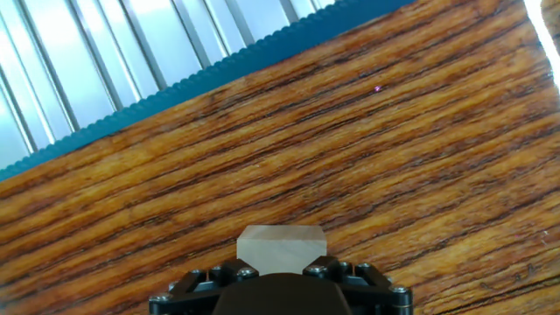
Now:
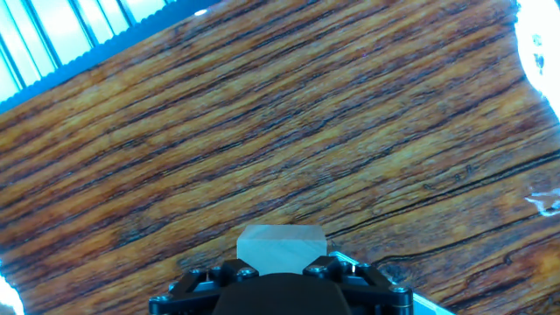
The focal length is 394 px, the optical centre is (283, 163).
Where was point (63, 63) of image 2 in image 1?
[81, 126]
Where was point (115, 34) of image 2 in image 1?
[142, 97]
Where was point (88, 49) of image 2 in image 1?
[111, 112]
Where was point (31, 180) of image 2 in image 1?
[37, 256]
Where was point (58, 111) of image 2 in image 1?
[72, 180]
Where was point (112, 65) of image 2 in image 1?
[137, 131]
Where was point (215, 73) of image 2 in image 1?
[253, 146]
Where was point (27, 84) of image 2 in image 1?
[39, 147]
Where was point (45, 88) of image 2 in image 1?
[58, 153]
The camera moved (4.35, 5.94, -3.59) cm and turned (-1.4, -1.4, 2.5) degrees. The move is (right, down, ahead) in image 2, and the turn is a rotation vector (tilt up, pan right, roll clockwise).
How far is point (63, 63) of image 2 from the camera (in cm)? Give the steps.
Match in image 1: (81, 126)
Lens distortion: small
Corrected for the turn = (81, 126) rotated by (1.4, 1.4, -2.5) degrees = (91, 125)
Parallax in y = 125 - 63 = 62 px
Pixels from centre = 125 - 163 = -38 px
Depth = (focal length * move down - pixels from centre * move ahead) / parallax = (394 * 5.94 - (-38) * (-3.59)) / 62 = (2340.36 - 136.42) / 62 = 2203.94 / 62 = 35.5 cm
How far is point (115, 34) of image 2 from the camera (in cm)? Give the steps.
Match in image 1: (142, 97)
Lens distortion: small
Corrected for the turn = (142, 97) rotated by (1.4, 1.4, -2.5) degrees = (149, 94)
Parallax in y = 94 - 34 = 60 px
Pixels from centre = 94 - 163 = -69 px
Depth = (focal length * move down - pixels from centre * move ahead) / parallax = (394 * 5.94 - (-69) * (-3.59)) / 60 = (2340.36 - 247.71) / 60 = 2092.65 / 60 = 34.9 cm
